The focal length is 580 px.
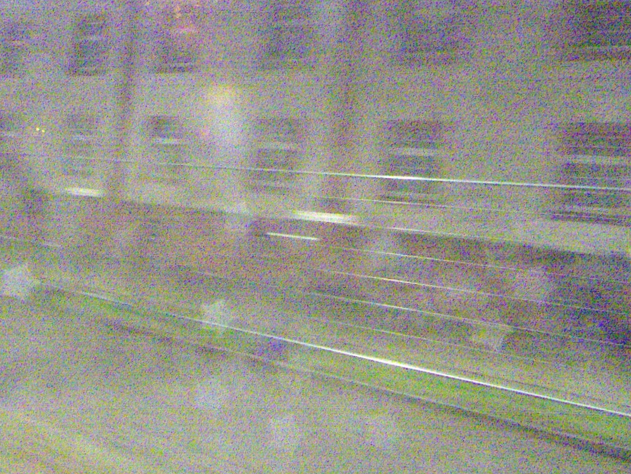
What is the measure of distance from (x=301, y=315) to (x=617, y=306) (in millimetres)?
7425

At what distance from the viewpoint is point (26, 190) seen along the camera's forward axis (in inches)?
772

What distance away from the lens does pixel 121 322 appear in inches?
271

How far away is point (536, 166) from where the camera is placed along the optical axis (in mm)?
13705

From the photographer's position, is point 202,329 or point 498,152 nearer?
point 202,329

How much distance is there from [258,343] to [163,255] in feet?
37.4

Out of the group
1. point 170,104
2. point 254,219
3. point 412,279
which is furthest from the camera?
point 170,104

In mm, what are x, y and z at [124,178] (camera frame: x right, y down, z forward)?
(-6101, -1823, 18003)

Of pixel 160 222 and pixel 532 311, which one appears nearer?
pixel 532 311

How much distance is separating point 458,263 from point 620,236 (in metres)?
3.15

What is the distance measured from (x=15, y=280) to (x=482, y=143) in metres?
10.5

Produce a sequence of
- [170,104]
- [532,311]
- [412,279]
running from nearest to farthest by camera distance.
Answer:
1. [532,311]
2. [412,279]
3. [170,104]

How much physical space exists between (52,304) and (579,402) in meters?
6.06

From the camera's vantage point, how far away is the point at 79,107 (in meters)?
18.9

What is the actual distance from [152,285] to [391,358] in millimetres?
5162

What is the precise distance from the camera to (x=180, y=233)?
17041mm

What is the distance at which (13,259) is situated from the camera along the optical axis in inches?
445

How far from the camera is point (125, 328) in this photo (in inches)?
266

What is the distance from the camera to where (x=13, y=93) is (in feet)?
66.5

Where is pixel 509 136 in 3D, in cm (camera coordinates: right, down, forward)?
(426, -215, 1393)

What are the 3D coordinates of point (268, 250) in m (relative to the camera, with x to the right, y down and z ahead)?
(-1.32, 0.35, 16.15)

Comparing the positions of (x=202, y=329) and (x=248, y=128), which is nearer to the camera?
(x=202, y=329)

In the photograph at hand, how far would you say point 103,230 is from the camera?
1820 cm
